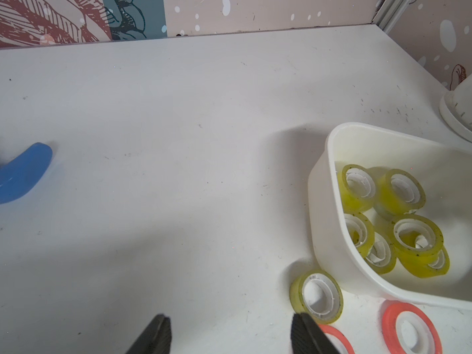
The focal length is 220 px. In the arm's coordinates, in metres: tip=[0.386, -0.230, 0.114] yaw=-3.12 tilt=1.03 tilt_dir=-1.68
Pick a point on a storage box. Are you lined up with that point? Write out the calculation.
Storage box: pixel (325, 221)
Going straight down, the gripper lands at: (205, 330)
Offset right in the picture: about 0.098 m
Offset up in the picture: about 0.079 m
Picture right, in the arm's axes = (cos(yaw), sin(yaw)) = (cos(-3.12), sin(-3.12)) = (-1.000, -0.022)
Picture up, in the arm's axes = (-sin(yaw), cos(yaw)) = (0.022, -1.000)
Move = offset right * picture right + offset up * picture up = 0.098 * (-1.000, -0.022) + 0.079 * (0.022, -1.000) = (-0.096, -0.081) m
New position = tip + move = (0.386, -0.230) + (-0.096, -0.081) = (0.290, -0.311) m
Distance to move = sqrt((-0.096)^2 + (-0.081)^2) = 0.126 m
Lined up (within 0.02 m)? 0.126 >= 0.02, so no
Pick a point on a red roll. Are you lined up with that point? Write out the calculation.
Red roll: pixel (349, 349)
Going straight down, the gripper lands at: (205, 330)
Offset right in the picture: about 0.122 m
Offset up in the picture: about -0.012 m
Picture right, in the arm's axes = (cos(yaw), sin(yaw)) = (cos(-3.12), sin(-3.12)) = (-1.000, -0.022)
Picture up, in the arm's axes = (-sin(yaw), cos(yaw)) = (0.022, -1.000)
Move = offset right * picture right + offset up * picture up = 0.122 * (-1.000, -0.022) + (-0.012) * (0.022, -1.000) = (-0.122, 0.009) m
New position = tip + move = (0.386, -0.230) + (-0.122, 0.009) = (0.264, -0.221) m
Distance to move = sqrt((-0.122)^2 + 0.009^2) = 0.122 m
Lined up (within 0.02 m)? 0.122 >= 0.02, so no
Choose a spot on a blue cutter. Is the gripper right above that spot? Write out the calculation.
Blue cutter: pixel (0, 173)
Going straight down, the gripper lands at: (205, 330)
Offset right in the picture: about -0.175 m
Offset up in the picture: about 0.101 m
Picture right, in the arm's axes = (cos(yaw), sin(yaw)) = (cos(-3.12), sin(-3.12)) = (-1.000, -0.022)
Picture up, in the arm's axes = (-sin(yaw), cos(yaw)) = (0.022, -1.000)
Move = offset right * picture right + offset up * picture up = -0.175 * (-1.000, -0.022) + 0.101 * (0.022, -1.000) = (0.177, -0.097) m
New position = tip + move = (0.386, -0.230) + (0.177, -0.097) = (0.563, -0.327) m
Distance to move = sqrt(0.177^2 + (-0.097)^2) = 0.202 m
Lined up (within 0.02 m)? 0.202 >= 0.02, so no
